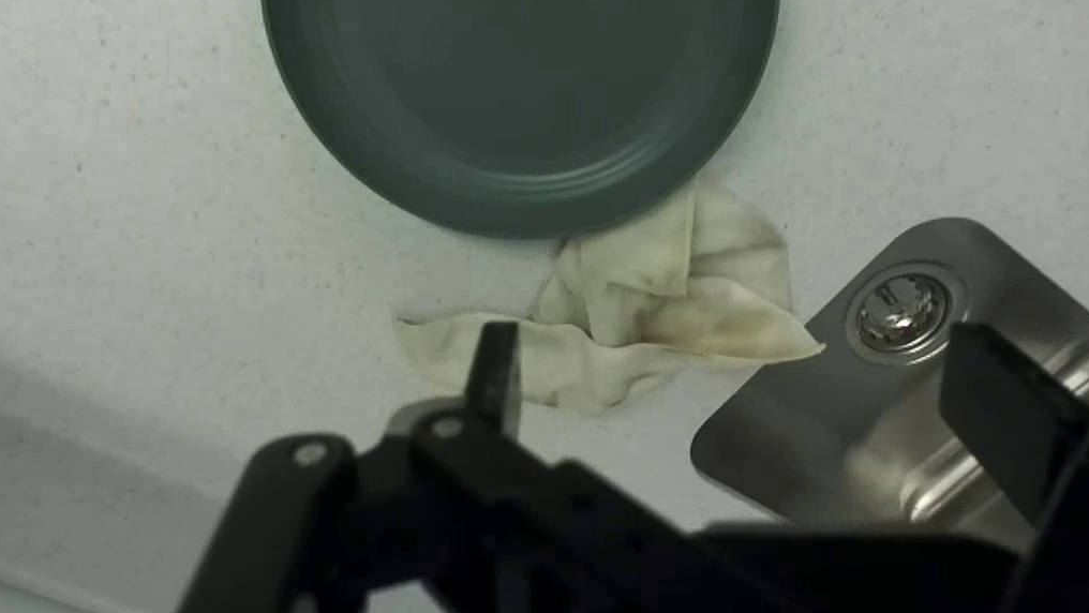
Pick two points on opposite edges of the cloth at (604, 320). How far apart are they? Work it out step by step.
True size ≈ 24.1 cm
Edges: (435, 381), (787, 255)
Apparent size = √((787 - 435)² + (381 - 255)²) = 374 px
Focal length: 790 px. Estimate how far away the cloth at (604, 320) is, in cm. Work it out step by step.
Depth = focal length × true size / apparent size = 790 × 24.1 / 374 = 50.9 cm
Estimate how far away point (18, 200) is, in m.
0.45
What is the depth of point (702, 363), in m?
0.51
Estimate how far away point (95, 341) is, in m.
0.49
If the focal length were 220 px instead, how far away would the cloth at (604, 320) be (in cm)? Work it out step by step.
Depth = focal length × true size / apparent size = 220 × 24.1 / 374 = 14.2 cm
